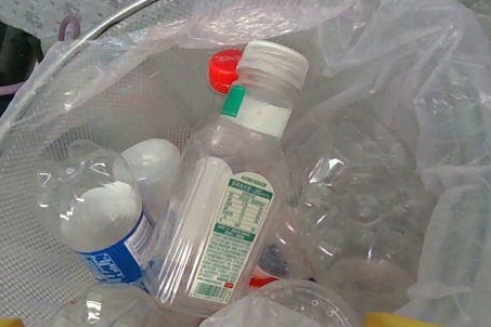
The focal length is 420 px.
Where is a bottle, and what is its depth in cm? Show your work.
Pixel: (233, 181)
Opposite edges: (190, 312), (283, 46)
Span in pixels = sqrt((283 - 190)^2 + (312 - 46)^2) = 282 px
Physical span: about 16.1 cm
Depth = focal length * physical span / span in pixels = 420 * 16.1 / 282 = 24.0 cm
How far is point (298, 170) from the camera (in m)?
0.249
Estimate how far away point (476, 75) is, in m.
0.148
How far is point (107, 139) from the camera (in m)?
0.308
